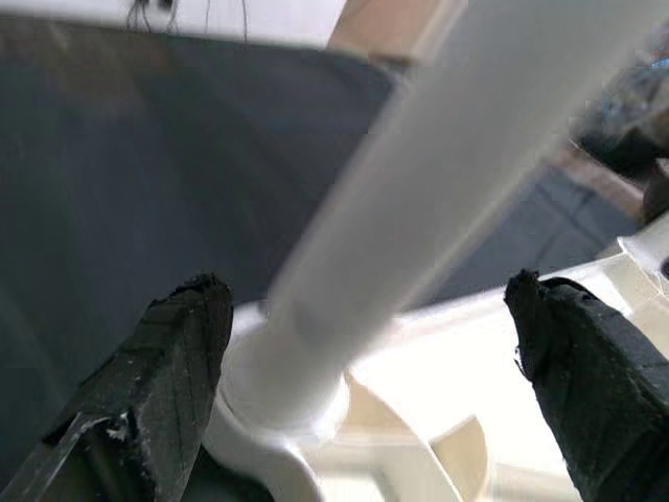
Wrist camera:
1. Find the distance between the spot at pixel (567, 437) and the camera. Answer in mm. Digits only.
79
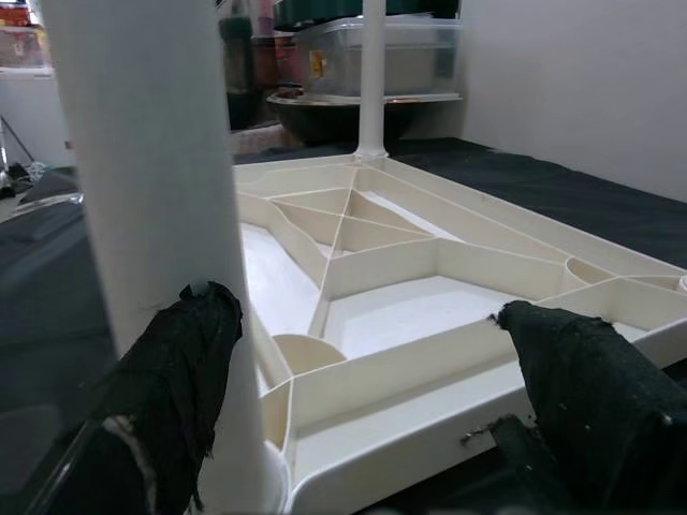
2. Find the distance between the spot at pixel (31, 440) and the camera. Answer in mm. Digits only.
181
